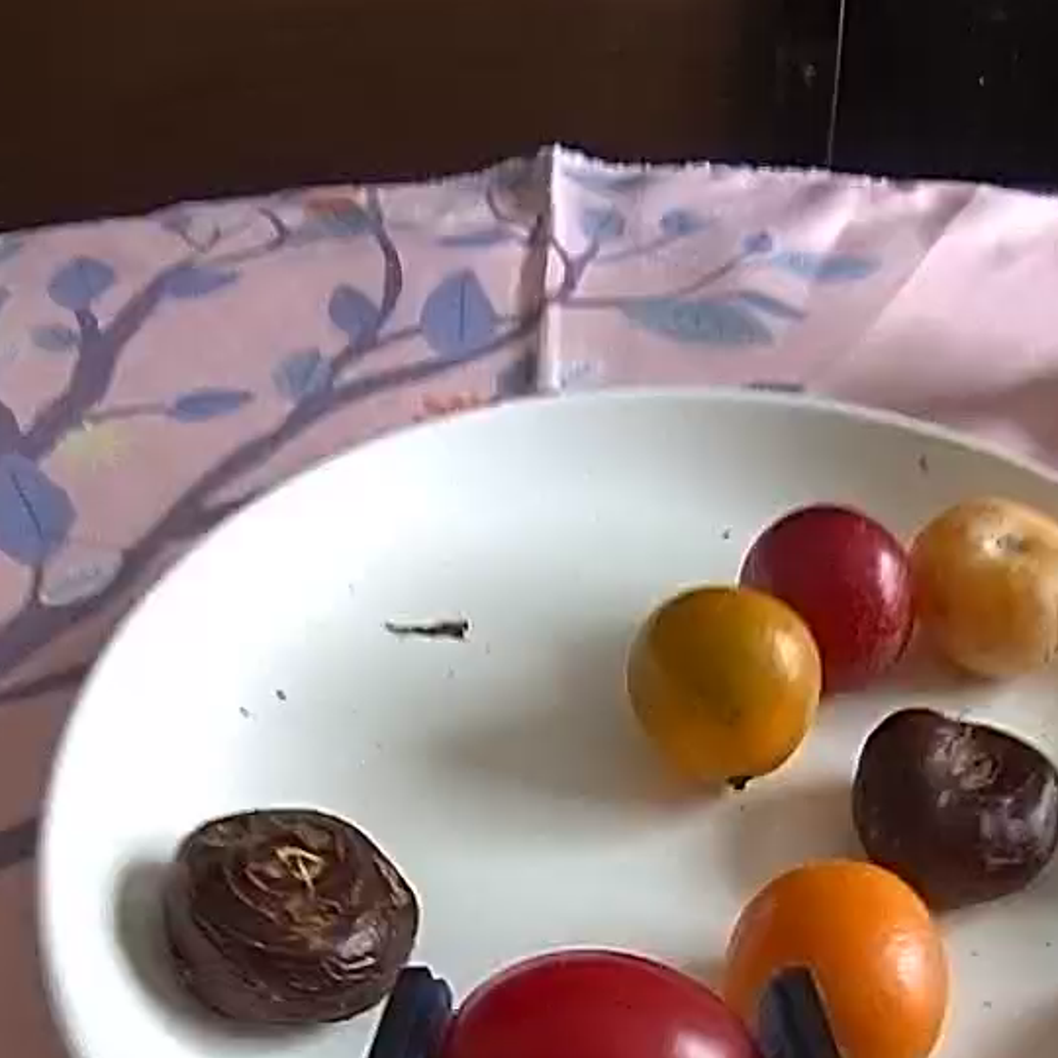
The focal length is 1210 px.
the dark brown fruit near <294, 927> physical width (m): 0.04
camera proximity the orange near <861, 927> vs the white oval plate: orange
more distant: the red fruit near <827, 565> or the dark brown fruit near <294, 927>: red fruit
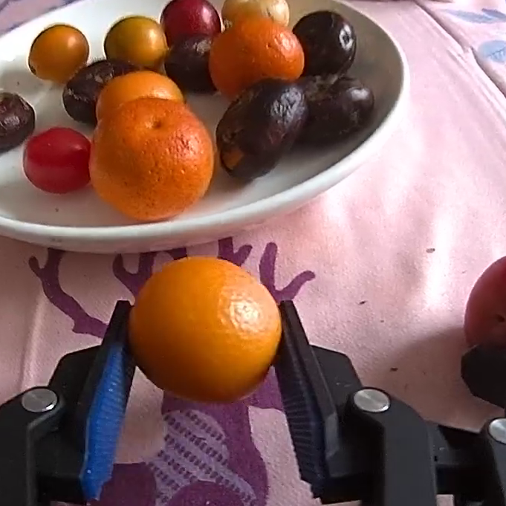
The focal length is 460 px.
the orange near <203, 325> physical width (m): 0.03
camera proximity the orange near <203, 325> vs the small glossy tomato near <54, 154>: orange
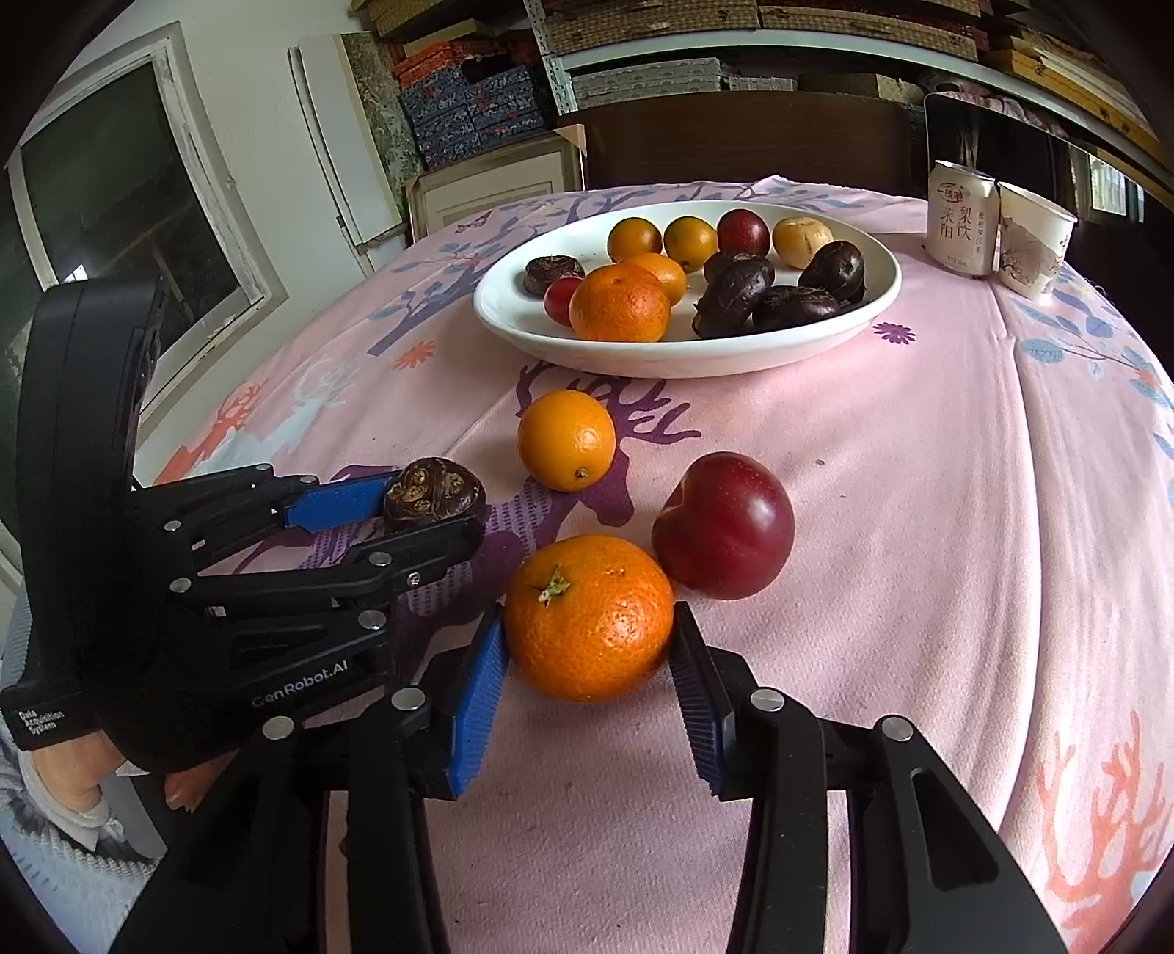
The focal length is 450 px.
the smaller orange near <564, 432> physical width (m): 0.03
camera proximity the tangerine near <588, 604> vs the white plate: tangerine
